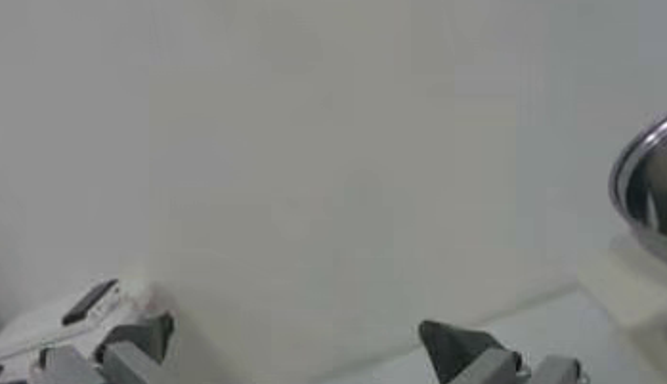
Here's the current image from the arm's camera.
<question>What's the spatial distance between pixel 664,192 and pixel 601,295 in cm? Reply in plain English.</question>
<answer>Somewhere around 13.6 centimetres.</answer>
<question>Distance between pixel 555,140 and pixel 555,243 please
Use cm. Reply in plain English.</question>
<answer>I get 11.5 centimetres.</answer>
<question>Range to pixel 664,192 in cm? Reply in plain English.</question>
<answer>45.2 centimetres, roughly.</answer>
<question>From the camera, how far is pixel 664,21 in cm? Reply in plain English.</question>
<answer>63.2 centimetres.</answer>
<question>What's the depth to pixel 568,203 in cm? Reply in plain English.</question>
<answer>Pixel 568,203 sits about 69.5 centimetres away.</answer>
